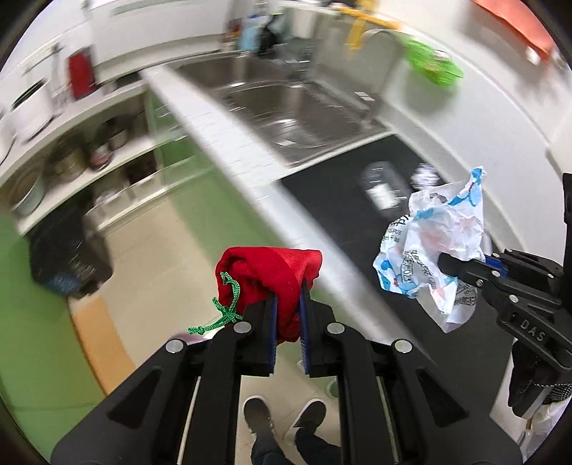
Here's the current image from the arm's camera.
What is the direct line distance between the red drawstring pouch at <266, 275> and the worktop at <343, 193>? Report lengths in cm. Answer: 28.0 centimeters
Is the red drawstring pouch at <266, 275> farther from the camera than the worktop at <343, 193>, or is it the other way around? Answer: the worktop
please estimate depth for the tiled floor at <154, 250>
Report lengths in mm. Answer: 1051 millimeters
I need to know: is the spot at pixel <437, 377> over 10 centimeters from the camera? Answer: nope
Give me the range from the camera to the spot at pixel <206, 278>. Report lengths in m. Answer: 1.044 meters
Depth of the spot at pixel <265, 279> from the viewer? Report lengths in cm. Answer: 10.6 centimeters
